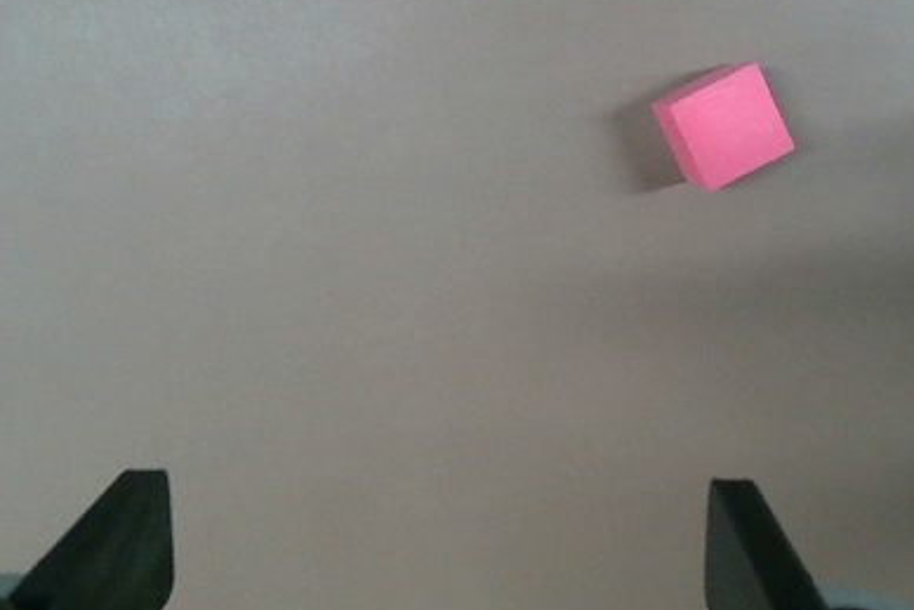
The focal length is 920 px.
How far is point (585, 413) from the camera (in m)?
0.636
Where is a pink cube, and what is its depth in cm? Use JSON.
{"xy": [722, 121], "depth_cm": 55.4}
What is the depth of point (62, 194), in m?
0.615
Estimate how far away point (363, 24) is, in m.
0.604
